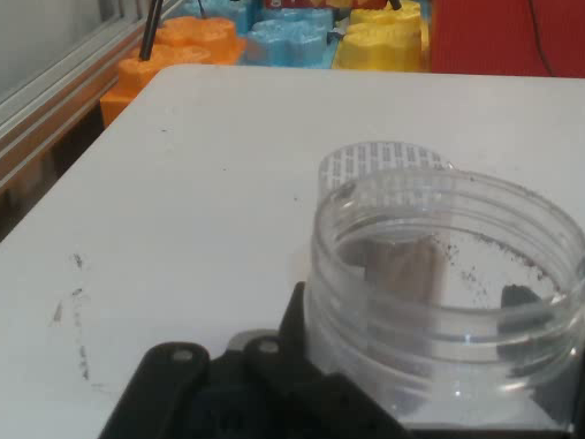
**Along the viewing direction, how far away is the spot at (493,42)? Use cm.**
94.3 cm

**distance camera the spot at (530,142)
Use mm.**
606 mm

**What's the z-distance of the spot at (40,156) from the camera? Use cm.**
79.1 cm

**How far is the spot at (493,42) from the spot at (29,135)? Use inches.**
23.9 in

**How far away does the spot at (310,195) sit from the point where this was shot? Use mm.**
528 mm

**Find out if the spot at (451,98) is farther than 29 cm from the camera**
Yes

